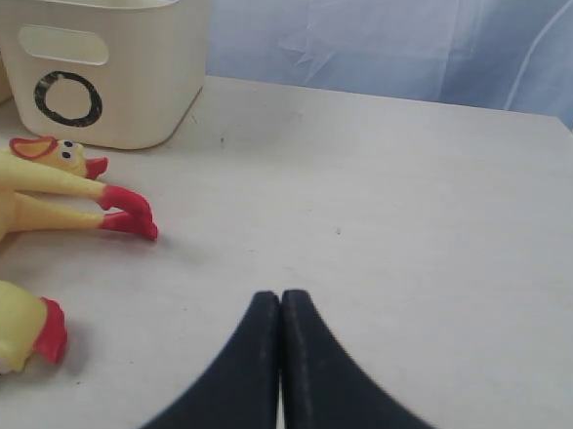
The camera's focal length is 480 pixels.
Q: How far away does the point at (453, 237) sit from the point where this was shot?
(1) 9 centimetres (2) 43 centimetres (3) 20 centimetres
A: (2)
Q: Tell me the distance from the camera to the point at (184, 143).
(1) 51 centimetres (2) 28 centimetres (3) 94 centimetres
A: (1)
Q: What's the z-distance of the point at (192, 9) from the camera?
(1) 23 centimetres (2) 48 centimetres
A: (2)
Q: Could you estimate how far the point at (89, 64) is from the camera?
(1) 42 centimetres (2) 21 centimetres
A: (1)
